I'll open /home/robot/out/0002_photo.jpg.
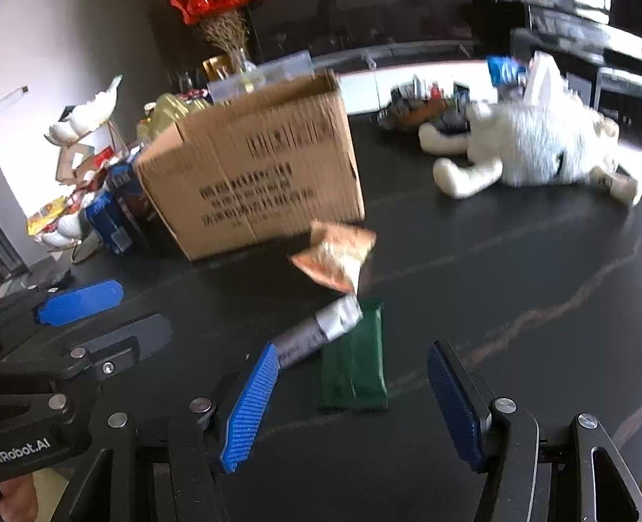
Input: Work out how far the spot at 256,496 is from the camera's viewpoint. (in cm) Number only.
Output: 16.4
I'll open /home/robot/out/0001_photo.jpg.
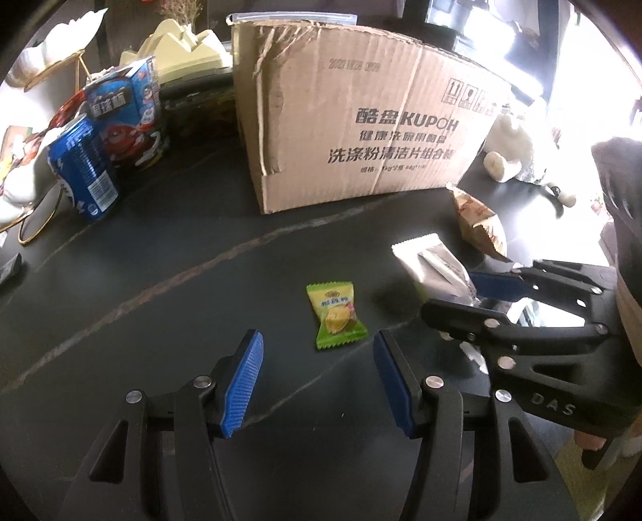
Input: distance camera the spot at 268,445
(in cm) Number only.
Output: 11.4
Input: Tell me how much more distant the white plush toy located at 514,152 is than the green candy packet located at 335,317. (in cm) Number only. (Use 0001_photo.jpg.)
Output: 12.8
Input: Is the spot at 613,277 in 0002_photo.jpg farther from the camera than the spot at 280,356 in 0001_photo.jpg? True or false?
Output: True
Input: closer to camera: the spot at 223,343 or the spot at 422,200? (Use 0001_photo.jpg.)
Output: spot at 223,343
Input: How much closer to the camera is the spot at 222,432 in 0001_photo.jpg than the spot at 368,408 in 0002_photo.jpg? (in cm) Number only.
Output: 13.5
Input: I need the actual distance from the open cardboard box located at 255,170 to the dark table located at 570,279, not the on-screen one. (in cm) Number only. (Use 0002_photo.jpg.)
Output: 32.5
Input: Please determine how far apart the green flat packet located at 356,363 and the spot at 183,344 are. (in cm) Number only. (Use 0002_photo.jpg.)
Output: 18.1
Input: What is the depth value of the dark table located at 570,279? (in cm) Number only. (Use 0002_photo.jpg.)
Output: 21.3
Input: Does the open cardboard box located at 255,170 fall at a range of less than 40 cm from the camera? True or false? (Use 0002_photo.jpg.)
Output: True
